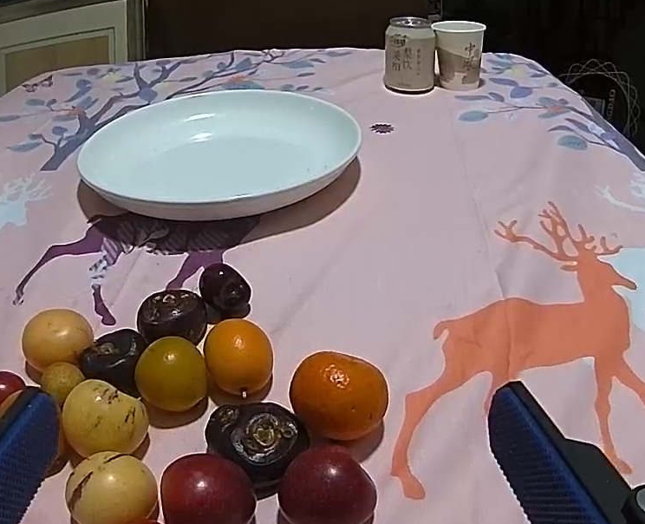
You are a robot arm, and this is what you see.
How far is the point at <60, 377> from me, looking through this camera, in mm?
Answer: 247
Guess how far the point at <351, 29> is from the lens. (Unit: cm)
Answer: 143.0
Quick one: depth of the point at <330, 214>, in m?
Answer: 0.416
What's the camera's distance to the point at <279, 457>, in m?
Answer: 0.224
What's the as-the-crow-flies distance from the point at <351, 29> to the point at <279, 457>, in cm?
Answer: 142.5
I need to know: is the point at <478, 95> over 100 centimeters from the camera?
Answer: no
